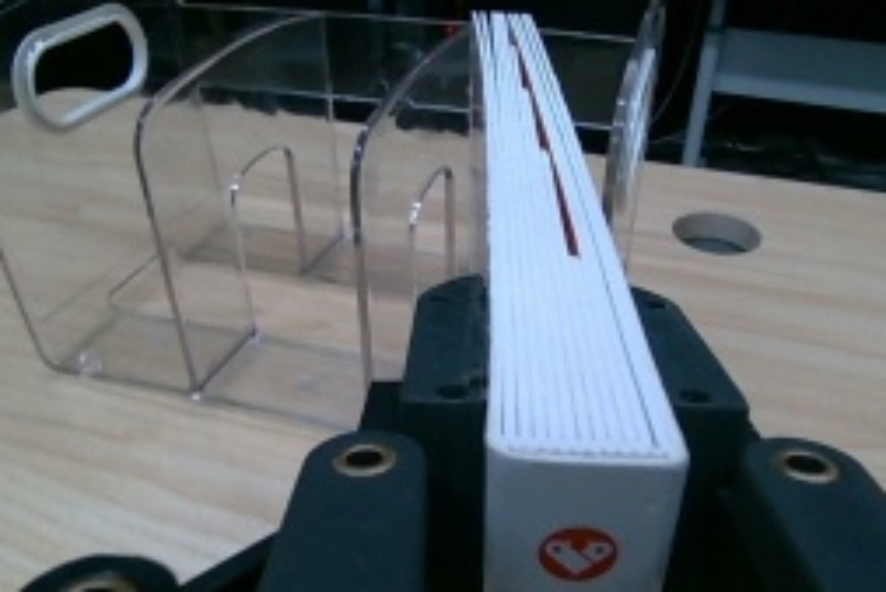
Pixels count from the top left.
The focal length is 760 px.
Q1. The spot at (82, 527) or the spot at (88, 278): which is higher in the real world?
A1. The spot at (88, 278) is higher.

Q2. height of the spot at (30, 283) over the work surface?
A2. Its height is 4.3 centimeters.

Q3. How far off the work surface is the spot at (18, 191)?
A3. Its height is 8.1 centimeters.

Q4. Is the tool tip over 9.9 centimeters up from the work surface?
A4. Yep

